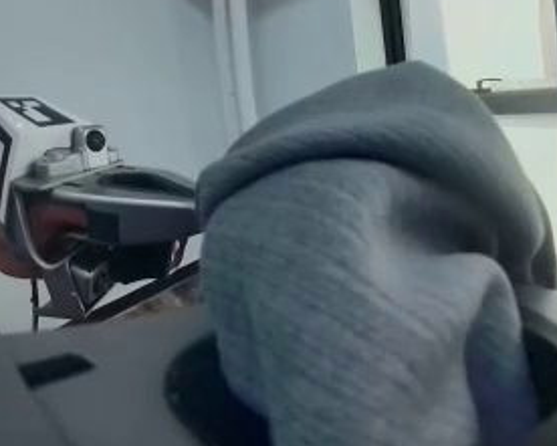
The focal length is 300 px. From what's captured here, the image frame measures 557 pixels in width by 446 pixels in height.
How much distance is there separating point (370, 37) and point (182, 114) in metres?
1.259

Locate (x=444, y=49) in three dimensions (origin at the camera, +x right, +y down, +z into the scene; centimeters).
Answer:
(76.0, -80.8, 112.7)

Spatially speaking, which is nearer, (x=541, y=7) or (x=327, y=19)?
(x=541, y=7)

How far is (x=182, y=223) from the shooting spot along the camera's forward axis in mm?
209

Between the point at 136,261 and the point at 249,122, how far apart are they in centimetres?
150.8

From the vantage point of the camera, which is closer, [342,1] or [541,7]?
[541,7]

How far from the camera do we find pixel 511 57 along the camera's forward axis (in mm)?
906

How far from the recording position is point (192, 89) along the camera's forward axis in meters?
1.899

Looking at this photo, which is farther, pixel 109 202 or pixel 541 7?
pixel 541 7

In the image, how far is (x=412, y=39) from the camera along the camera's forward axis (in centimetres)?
122.7

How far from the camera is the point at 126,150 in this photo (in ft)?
5.857

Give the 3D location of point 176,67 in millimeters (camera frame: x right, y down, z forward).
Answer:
(-687, -908, 1803)

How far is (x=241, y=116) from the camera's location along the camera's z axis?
163.1cm

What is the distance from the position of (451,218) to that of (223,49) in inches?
71.19

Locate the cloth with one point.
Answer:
[368, 301]

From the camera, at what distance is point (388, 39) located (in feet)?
4.162

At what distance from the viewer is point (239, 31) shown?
146.0cm

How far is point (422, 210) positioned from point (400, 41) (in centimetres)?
157.7
